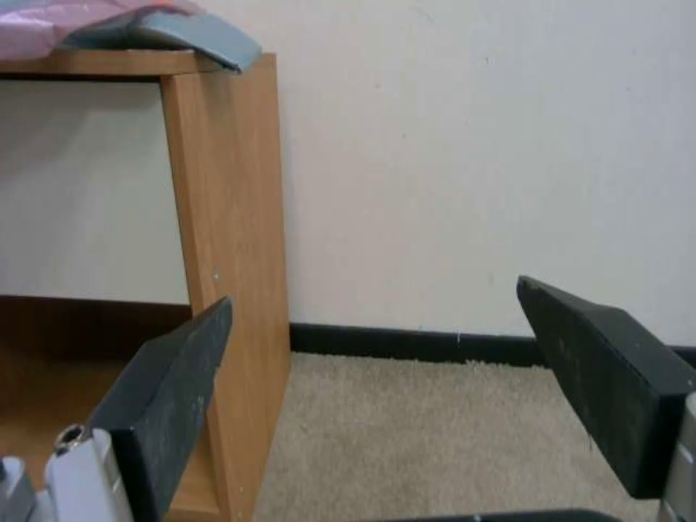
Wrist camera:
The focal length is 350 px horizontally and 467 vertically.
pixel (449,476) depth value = 58 centimeters
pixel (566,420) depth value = 67 centimeters
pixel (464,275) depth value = 72 centimeters
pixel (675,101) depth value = 61 centimeters
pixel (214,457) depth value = 41 centimeters
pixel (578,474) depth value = 59 centimeters
